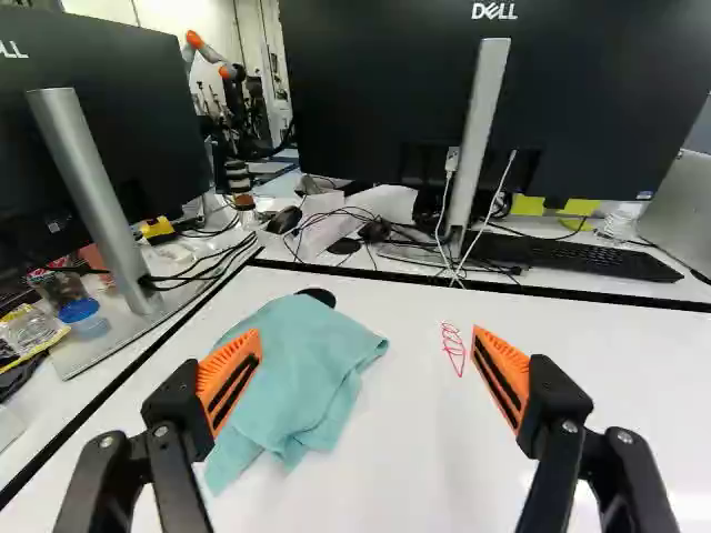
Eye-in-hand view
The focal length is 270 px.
Point column 311, row 153 lies at roughly 63 cm from the camera.
The red scribble at pixel column 454, row 350 has a depth from the camera of 40 cm.
The desk at pixel column 611, row 368 appears at a camera distance of 37 cm.
The distance separating the green towel at pixel column 294, row 383 and the red scribble at pixel column 454, row 350 is roughly 23 cm.
